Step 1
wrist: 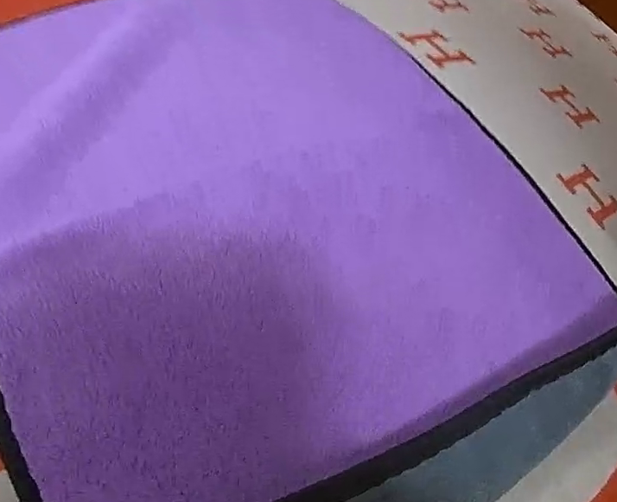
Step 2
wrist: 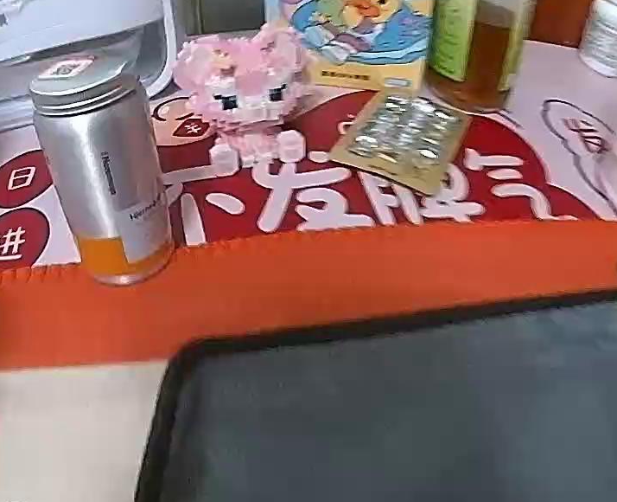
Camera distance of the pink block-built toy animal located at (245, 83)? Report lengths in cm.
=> Approximately 29.9 cm.
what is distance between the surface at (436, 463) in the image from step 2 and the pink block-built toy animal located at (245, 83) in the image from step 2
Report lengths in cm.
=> I'd say 22.5 cm.
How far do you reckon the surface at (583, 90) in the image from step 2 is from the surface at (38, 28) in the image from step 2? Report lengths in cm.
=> Roughly 48.1 cm.
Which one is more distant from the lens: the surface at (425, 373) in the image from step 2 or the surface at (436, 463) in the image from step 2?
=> The surface at (425, 373) in the image from step 2 is further away.
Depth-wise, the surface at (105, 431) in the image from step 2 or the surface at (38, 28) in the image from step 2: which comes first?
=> The surface at (105, 431) in the image from step 2 sits closer.
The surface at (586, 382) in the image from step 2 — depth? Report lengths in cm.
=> 22.9 cm, roughly.
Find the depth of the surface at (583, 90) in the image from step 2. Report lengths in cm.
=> Looks like 47.5 cm.
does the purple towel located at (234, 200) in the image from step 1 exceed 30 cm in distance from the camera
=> No
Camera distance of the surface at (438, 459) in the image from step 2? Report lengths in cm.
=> Maybe 19.9 cm.
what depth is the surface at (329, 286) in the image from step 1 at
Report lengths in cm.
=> Estimated at 20.7 cm.
